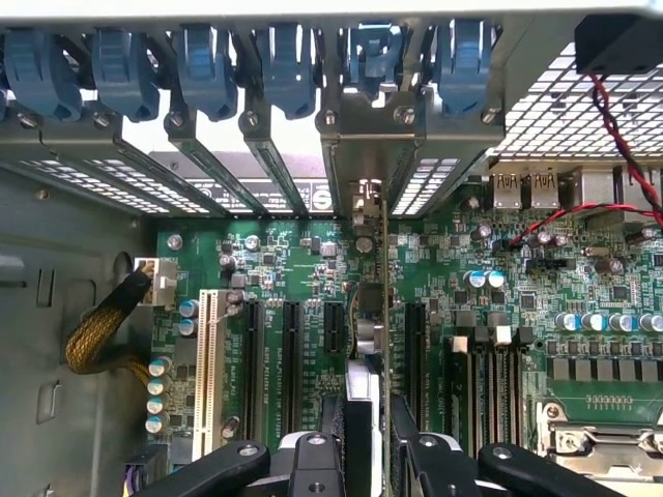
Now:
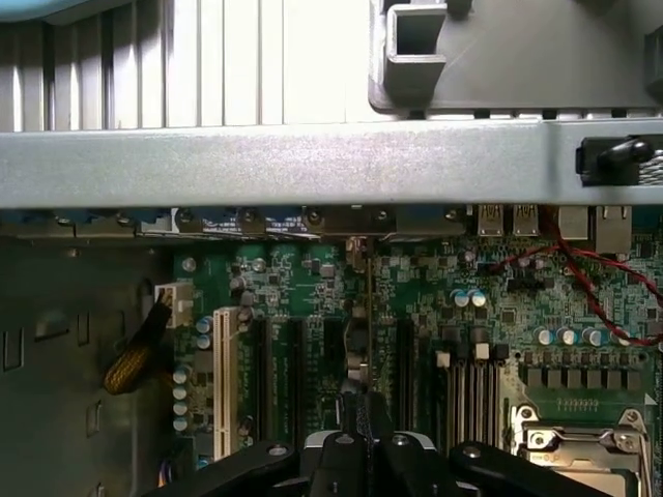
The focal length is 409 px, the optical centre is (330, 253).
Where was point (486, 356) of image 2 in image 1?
[508, 341]
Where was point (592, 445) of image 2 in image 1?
[630, 449]
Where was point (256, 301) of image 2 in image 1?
[248, 283]
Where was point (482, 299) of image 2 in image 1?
[499, 279]
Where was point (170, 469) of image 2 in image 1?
[138, 477]
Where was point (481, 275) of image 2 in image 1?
[497, 256]
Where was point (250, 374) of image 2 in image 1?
[238, 367]
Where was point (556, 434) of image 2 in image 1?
[588, 436]
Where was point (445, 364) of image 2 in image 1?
[463, 350]
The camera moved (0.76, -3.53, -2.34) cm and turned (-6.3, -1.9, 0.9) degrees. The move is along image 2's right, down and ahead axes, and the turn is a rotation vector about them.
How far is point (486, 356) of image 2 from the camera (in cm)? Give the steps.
Same point in image 1: (508, 341)
Lens distortion: small
Without the rotation = (508, 341) rotated by (6.3, 1.9, -0.9) degrees = (522, 293)
Parallax in y = 293 − 356 = -63 px
Pixels from centre = 293 − 253 = 40 px
Depth = (focal length × move down − pixels from centre × move ahead) ÷ parallax = (409 × (-3.53) − 40 × (-2.34)) ÷ (-63) = (-1443.77 − (-93.6)) ÷ (-63) = -1350.17 ÷ (-63) = 21.4 cm
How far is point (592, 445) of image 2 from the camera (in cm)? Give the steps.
Same point in image 1: (630, 449)
Lens distortion: small
Without the rotation = (630, 449) rotated by (6.3, 1.9, -0.9) degrees = (640, 396)
Parallax in y = 396 − 445 = -49 px
Pixels from centre = 396 − 253 = 143 px
Depth = (focal length × move down − pixels from centre × move ahead) ÷ parallax = (409 × (-3.53) − 143 × (-2.34)) ÷ (-49) = (-1443.77 − (-334.62)) ÷ (-49) = -1109.15 ÷ (-49) = 22.6 cm
